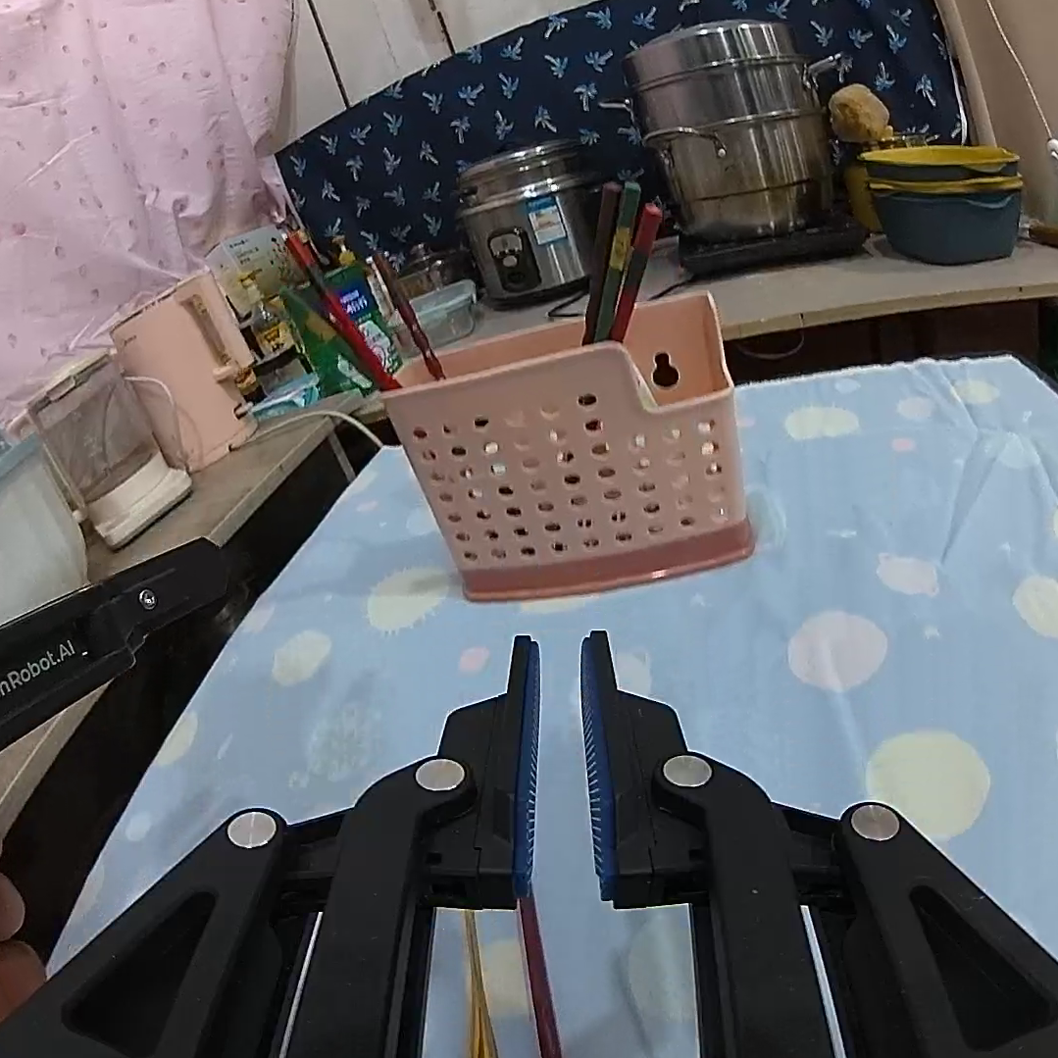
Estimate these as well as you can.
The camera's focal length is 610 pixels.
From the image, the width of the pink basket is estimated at 7 inches.
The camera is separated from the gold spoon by 6 inches.
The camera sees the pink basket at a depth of 13 inches.
